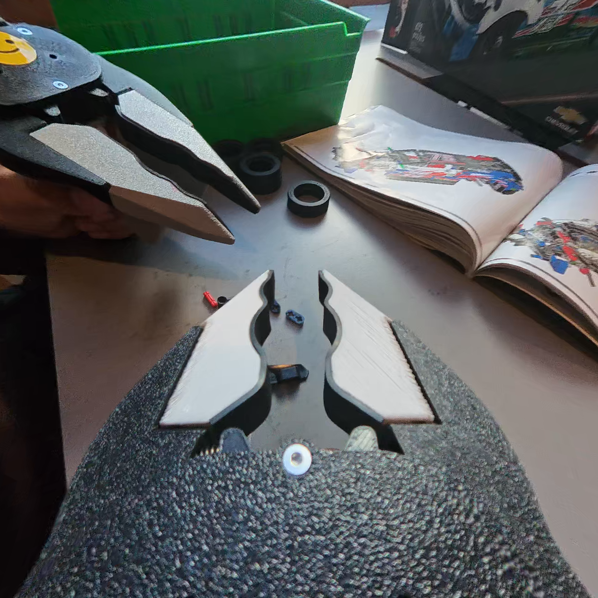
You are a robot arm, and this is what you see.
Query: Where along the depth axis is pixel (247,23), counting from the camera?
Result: 36.6cm
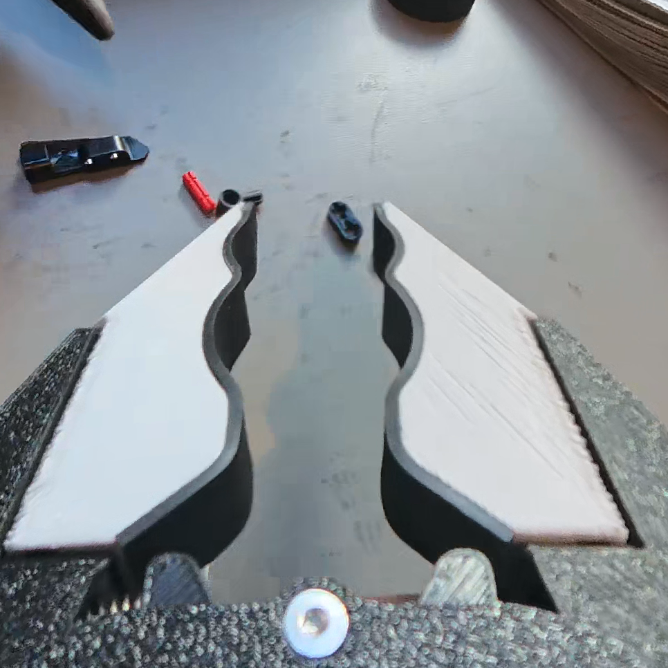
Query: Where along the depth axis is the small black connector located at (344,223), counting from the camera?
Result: 18.2cm
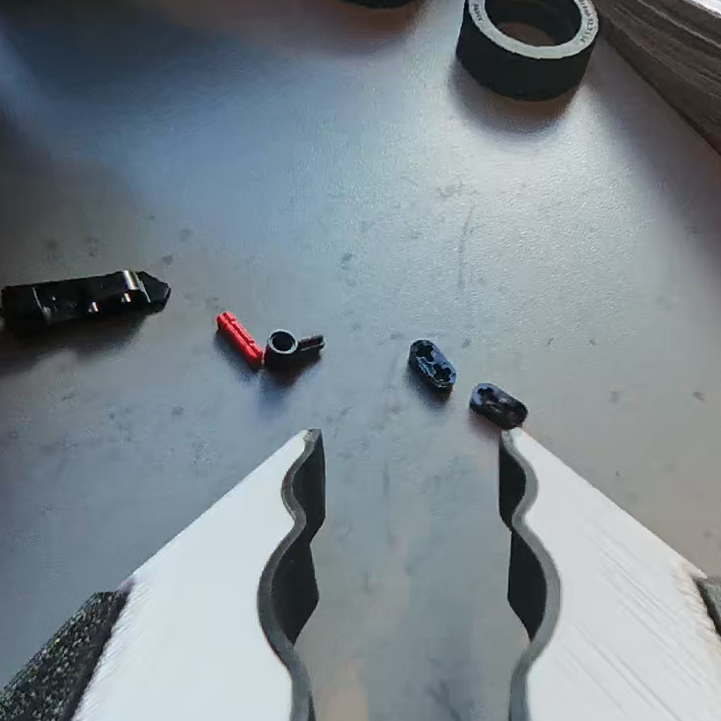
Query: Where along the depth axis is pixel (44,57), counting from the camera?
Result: 24.0cm
